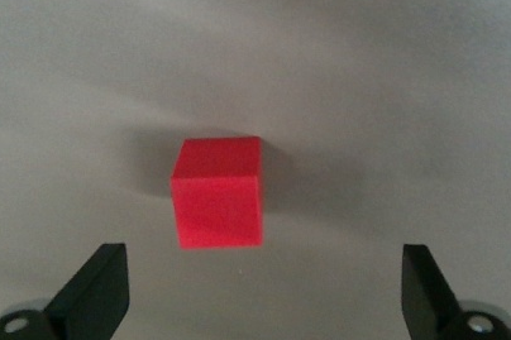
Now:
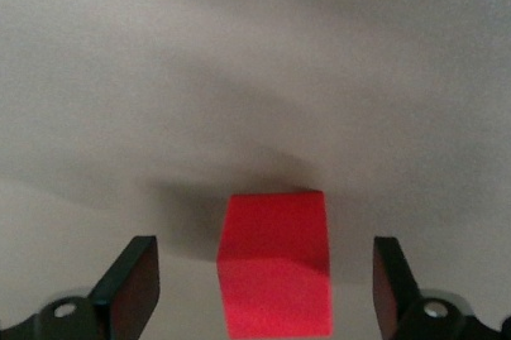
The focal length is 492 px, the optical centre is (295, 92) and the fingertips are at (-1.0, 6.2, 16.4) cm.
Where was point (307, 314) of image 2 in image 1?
[242, 227]
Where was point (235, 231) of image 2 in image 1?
[186, 163]
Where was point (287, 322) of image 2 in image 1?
[226, 234]
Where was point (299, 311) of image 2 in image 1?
[235, 225]
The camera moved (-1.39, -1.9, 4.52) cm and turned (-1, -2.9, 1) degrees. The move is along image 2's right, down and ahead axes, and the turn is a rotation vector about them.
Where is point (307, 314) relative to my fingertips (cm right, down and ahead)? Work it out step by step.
In image 1: (242, 227)
Lens distortion: small
Corrected for the turn = (242, 227) rotated by (1, 2.9, -1) degrees = (270, 218)
Disparity in y = 218 - 314 = -96 px
Pixels from centre = 218 - 92 = 126 px
Depth = (focal length * move down - pixels from centre * move ahead) / disparity = (492 * (-1.9) - 126 * 4.52) / (-96) = (-934.8 - 569.52) / (-96) = -1504.32 / (-96) = 15.7 cm
Right of the camera = (x - centre x) * depth / focal length = (307 - 295) * 15.7 / 492 = 0.4 cm
Down from the camera = (y - centre y) * depth / focal length = (314 - 92) * 15.7 / 492 = 7.1 cm
Offset = (right, down, depth) - fingertips = (0.4, 7.1, 15.7) - (-1.0, 6.2, 16.4) = (1.4, 0.9, -0.7) cm
If I closed now, would that point be between the fingertips? yes
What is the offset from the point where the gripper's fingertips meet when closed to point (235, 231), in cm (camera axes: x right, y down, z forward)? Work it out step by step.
In image 1: (186, 163)
Lens distortion: small
Corrected for the turn = (186, 163) rotated by (1, 2.9, -1) degrees = (213, 155)
Disparity in y = 155 - 231 = -76 px
Pixels from centre = 155 - 92 = 63 px
Depth = (focal length * move down - pixels from centre * move ahead) / disparity = (492 * (-1.9) - 63 * 4.52) / (-76) = (-934.8 - 284.76) / (-76) = -1219.56 / (-76) = 16.0 cm
Right of the camera = (x - centre x) * depth / focal length = (235 - 295) * 16.0 / 492 = -2.0 cm
Down from the camera = (y - centre y) * depth / focal length = (231 - 92) * 16.0 / 492 = 4.5 cm
Offset = (right, down, depth) - fingertips = (-2.0, 4.5, 16.0) - (-1.0, 6.2, 16.4) = (-1.0, -1.7, -0.4) cm
If I closed now, would that point be between the fingertips? maybe
